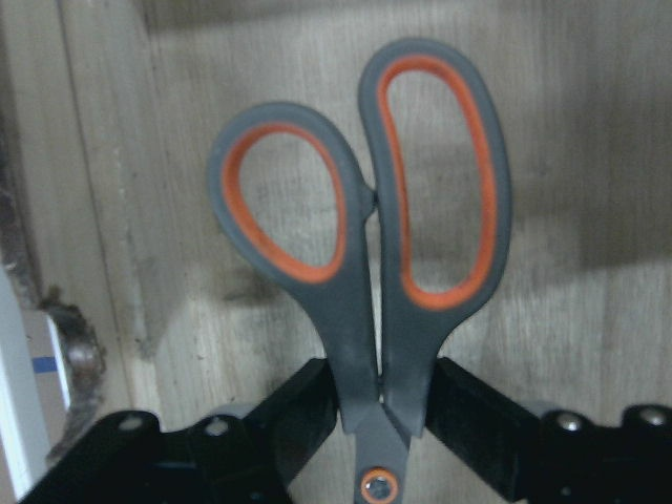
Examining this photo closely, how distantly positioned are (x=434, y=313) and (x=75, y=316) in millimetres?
95

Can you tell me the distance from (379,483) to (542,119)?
0.14 metres

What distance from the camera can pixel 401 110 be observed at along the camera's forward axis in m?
0.18

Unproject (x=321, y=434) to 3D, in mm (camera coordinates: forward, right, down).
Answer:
(123, -5, 47)

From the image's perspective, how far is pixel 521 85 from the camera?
0.18 m

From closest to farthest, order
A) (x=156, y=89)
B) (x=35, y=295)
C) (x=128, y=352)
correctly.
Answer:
1. (x=35, y=295)
2. (x=128, y=352)
3. (x=156, y=89)

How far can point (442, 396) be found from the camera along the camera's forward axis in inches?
4.83

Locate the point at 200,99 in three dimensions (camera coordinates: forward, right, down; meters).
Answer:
(0.175, -0.051, -0.055)

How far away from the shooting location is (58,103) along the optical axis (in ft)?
0.42

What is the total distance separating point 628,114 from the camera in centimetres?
17.8

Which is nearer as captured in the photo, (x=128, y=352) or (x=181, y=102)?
(x=128, y=352)

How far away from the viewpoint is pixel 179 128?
17.5 centimetres

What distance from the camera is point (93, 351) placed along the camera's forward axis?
0.450 feet

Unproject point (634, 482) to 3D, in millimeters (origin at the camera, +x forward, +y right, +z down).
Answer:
(89, 54, 43)

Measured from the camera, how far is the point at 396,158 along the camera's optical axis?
118 mm

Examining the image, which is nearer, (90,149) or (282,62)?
(90,149)

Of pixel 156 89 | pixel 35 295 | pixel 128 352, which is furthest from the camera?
pixel 156 89

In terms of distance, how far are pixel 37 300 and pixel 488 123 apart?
0.450 ft

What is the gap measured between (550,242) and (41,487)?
0.17 metres

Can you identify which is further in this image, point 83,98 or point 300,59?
point 300,59

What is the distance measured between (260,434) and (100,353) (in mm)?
68

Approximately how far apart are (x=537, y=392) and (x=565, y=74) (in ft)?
0.40

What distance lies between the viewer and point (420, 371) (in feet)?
0.40
